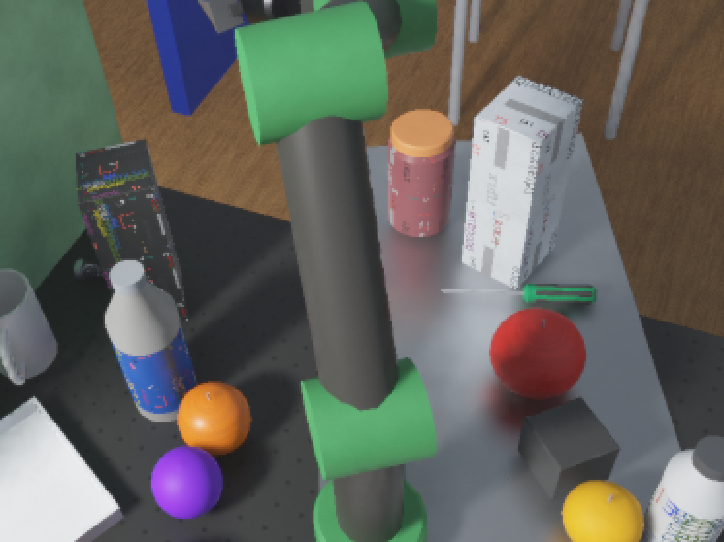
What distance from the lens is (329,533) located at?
732 mm

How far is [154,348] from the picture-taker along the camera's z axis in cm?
76.1

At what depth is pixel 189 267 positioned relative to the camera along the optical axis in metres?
0.98

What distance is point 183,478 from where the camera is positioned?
0.74 m

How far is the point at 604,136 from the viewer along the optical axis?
2.31 meters

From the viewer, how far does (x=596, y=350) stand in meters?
0.90

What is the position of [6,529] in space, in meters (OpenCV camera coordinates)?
(-0.328, 0.241, 0.765)

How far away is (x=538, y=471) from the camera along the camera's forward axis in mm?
794

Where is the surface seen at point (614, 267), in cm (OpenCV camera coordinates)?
(25.7, -0.4, 96.9)

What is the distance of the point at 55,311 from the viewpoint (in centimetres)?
94.3

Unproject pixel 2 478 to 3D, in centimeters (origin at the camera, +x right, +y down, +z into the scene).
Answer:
(-34.7, 20.3, 80.0)

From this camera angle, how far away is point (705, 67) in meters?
2.48
